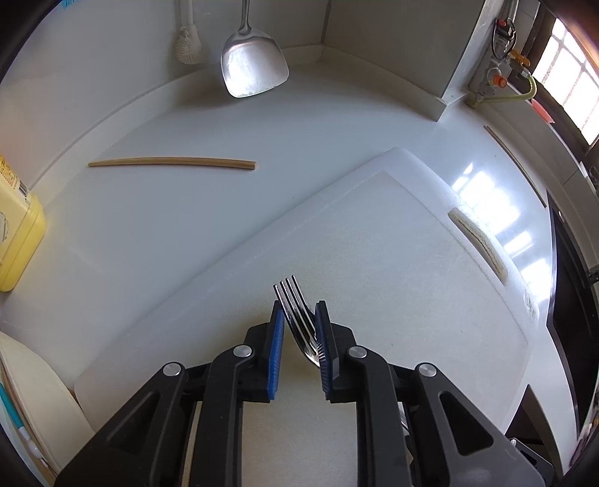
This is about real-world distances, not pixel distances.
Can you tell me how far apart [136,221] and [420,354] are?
244 mm

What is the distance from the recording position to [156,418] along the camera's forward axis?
4.1 cm

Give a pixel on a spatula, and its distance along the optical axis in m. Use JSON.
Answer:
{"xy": [255, 71], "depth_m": 0.219}

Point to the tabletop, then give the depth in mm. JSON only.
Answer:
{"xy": [300, 124], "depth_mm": 231}

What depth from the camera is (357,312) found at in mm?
137

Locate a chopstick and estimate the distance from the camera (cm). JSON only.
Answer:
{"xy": [172, 162], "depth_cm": 19.0}

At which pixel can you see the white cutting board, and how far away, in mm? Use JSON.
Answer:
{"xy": [393, 240], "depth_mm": 163}

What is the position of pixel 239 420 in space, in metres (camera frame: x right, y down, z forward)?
(-0.017, 0.047, 0.049)

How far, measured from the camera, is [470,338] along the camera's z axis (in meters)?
0.13

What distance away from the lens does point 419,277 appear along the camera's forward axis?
0.500ft

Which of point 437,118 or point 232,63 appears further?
point 437,118

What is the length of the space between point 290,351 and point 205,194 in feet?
0.46

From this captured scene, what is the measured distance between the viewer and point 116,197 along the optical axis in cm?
16.9

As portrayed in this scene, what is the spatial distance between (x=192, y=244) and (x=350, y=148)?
0.588 feet

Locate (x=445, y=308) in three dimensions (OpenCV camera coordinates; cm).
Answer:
(10.9, 4.4, 14.3)

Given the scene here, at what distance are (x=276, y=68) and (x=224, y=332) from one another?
0.31 m

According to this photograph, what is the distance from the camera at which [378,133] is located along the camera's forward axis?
0.795 feet

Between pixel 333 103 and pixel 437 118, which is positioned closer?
pixel 333 103

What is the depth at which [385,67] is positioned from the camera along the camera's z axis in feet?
0.94

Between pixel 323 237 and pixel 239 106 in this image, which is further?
pixel 239 106

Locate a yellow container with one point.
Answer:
[17, 232]

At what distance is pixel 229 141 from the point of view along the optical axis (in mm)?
209
